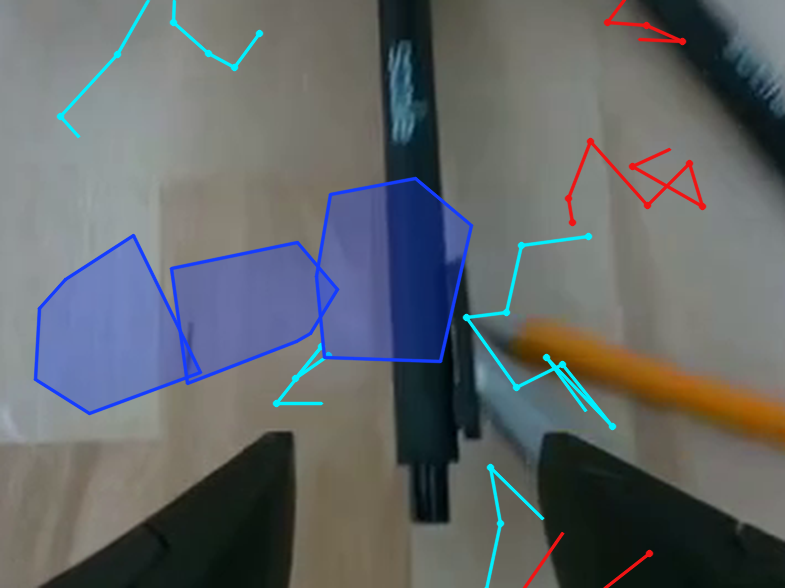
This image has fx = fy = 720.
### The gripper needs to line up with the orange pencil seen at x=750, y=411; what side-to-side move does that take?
Around 6.6cm right.

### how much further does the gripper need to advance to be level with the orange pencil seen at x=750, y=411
Still 2.8cm.

